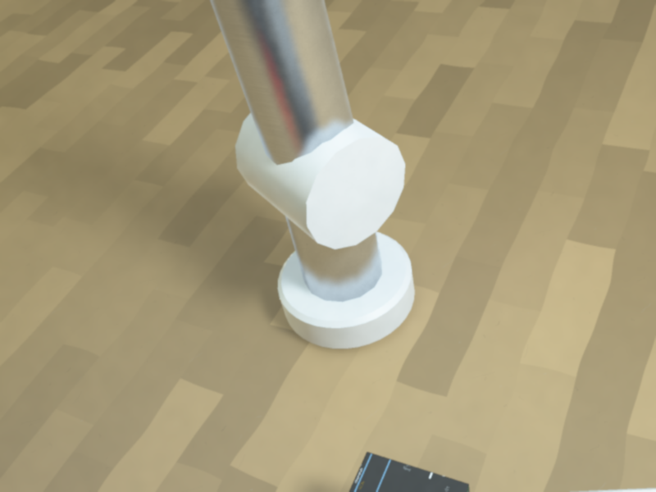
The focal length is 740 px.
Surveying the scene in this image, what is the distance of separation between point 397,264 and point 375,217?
0.092 metres

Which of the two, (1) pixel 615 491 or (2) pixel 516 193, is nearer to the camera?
(1) pixel 615 491

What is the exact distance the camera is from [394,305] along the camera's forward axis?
601 mm

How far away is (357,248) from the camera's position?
1.890ft

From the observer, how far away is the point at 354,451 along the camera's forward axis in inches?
21.56

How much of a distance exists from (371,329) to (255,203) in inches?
9.26

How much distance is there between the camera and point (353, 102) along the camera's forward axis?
2.891ft

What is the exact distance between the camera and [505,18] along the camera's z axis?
95.9 centimetres

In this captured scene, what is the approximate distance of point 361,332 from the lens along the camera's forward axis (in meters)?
0.600

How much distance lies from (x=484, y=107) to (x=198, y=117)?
346mm

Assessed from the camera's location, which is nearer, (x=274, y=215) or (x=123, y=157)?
(x=274, y=215)

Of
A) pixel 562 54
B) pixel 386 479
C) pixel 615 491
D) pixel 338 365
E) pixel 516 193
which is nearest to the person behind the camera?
pixel 615 491

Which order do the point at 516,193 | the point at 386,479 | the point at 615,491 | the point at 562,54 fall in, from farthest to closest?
1. the point at 562,54
2. the point at 516,193
3. the point at 386,479
4. the point at 615,491

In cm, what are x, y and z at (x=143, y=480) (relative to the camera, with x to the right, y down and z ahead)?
(-14.0, 17.7, 56.1)

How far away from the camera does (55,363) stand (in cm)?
66.3

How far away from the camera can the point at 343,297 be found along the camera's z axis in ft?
1.984

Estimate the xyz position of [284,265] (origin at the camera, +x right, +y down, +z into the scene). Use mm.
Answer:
(-38, 17, 653)

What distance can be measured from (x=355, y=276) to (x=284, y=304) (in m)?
0.071

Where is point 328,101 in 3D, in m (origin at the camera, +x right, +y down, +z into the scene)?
(0.000, -0.094, 0.485)

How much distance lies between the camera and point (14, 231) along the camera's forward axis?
2.672ft

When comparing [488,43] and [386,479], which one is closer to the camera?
[386,479]

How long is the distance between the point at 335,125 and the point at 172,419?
0.274 m

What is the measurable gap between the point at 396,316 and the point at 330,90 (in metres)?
0.211
